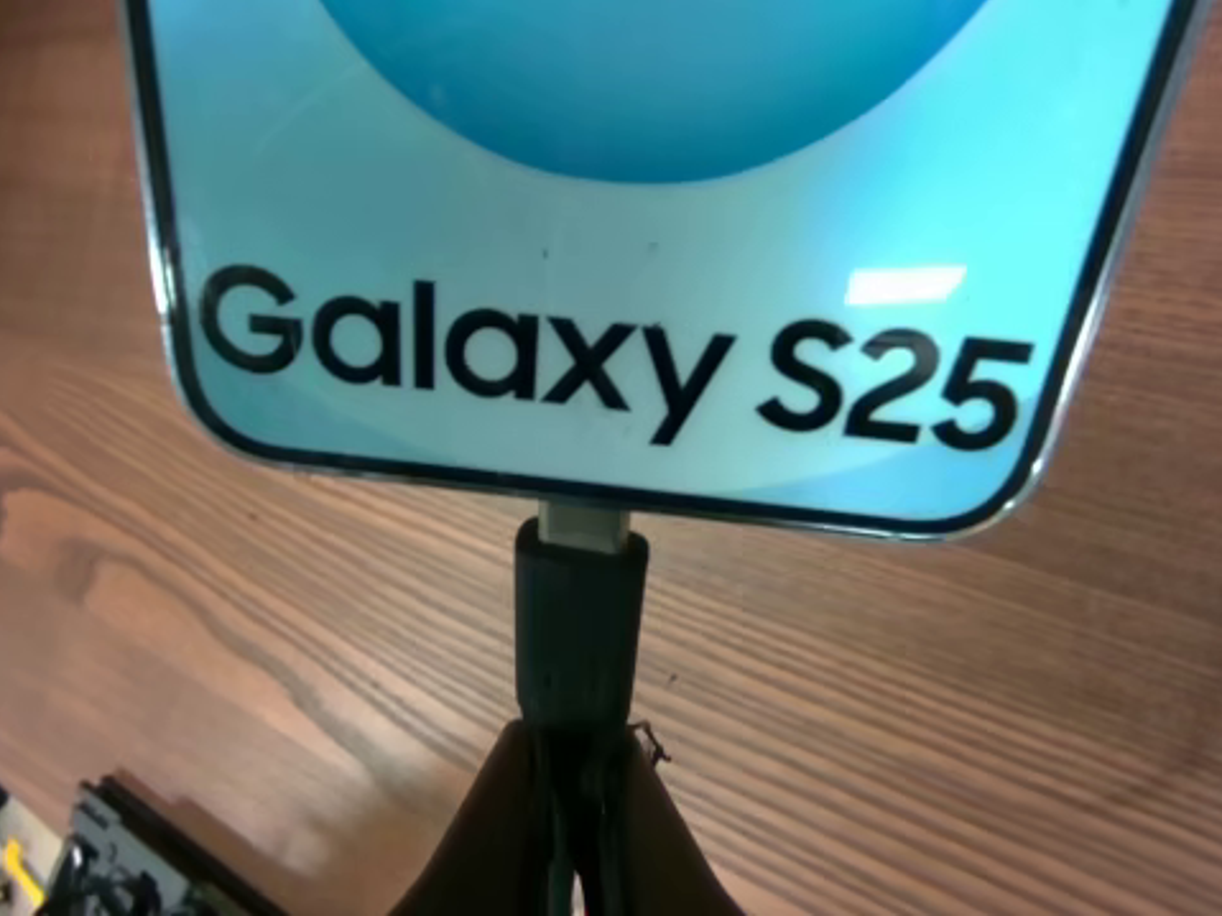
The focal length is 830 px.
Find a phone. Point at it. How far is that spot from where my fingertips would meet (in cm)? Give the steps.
Where the fingertips would meet: at (568, 758), depth: about 9.5 cm
Phone: at (656, 253), depth: about 5.9 cm
Forward = object depth - fingertip depth = 5.9 - 9.5 = -3.6 cm
Right of the fingertips: about 0.6 cm
Down from the fingertips: about -4.9 cm
Total distance = sqrt(forward^2 + right^2 + down^2) = sqrt((-3.6)^2 + 0.6^2 + (-4.9)^2) = 6.1 cm
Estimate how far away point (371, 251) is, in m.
0.06
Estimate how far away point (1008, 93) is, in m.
0.05
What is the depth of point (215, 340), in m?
0.06
